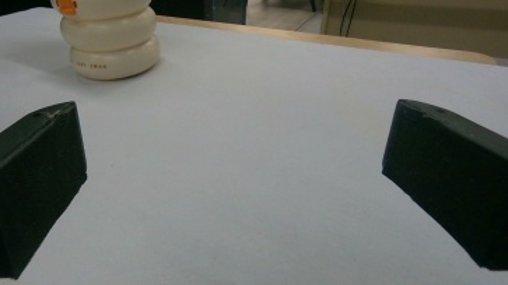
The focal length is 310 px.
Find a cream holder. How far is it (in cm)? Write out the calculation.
Position in the image: (108, 23)
Edges: (62, 32), (156, 19)
Size in the image = √((156 - 62)² + (32 - 19)²) = 95 px
Actual size ≈ 9.7 cm
Depth = focal length · actual size / size in the image = 310 · 9.7 / 95 = 31.7 cm
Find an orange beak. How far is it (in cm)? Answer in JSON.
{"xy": [65, 2], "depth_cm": 28.1}
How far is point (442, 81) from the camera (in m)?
0.30
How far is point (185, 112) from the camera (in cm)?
27.3
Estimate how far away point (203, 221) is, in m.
0.17
